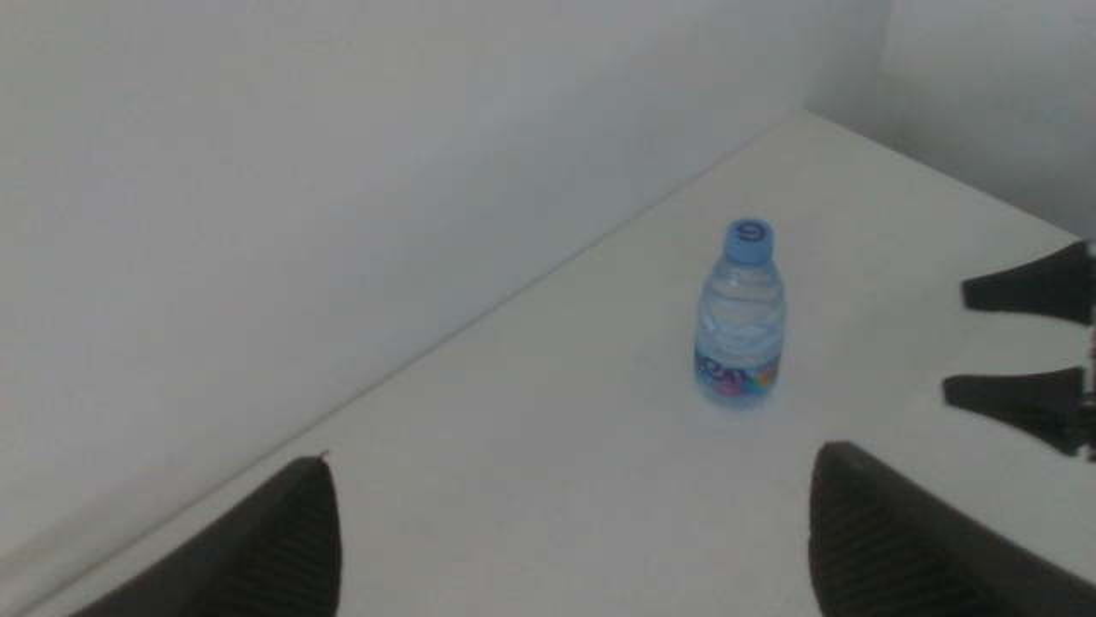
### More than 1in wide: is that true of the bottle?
Yes

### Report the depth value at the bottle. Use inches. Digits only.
22

